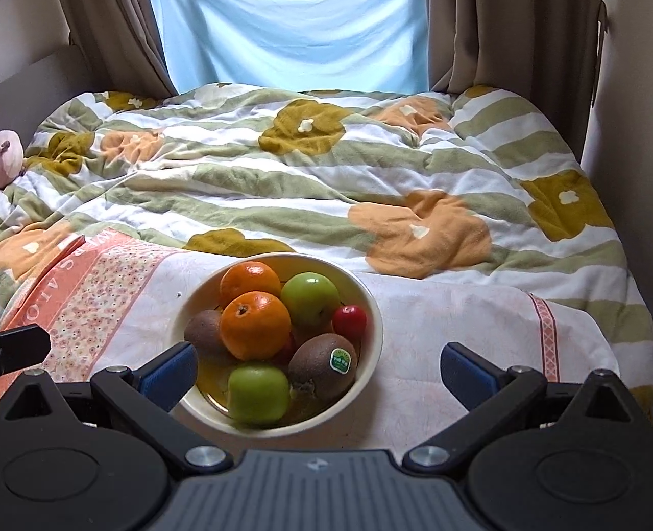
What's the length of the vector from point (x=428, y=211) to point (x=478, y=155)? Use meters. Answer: around 0.210 m
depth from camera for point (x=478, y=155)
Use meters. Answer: around 0.819 m
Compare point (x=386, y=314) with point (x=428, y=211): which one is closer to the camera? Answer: point (x=386, y=314)
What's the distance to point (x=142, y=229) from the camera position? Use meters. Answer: around 0.847 m
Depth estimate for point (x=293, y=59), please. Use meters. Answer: around 1.403 m
